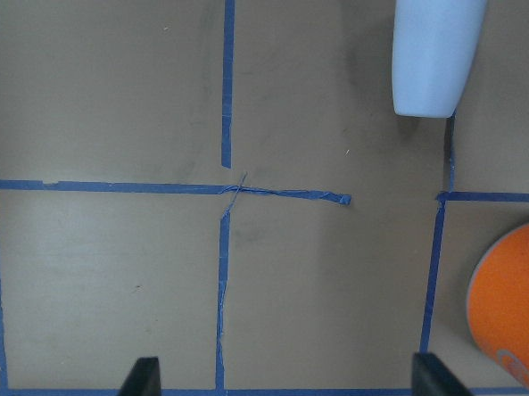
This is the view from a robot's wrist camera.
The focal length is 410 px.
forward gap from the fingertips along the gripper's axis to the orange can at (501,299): 23.8 centimeters
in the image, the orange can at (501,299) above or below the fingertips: above
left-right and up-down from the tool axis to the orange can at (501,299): 22.7 centimeters right, 4.8 centimeters down
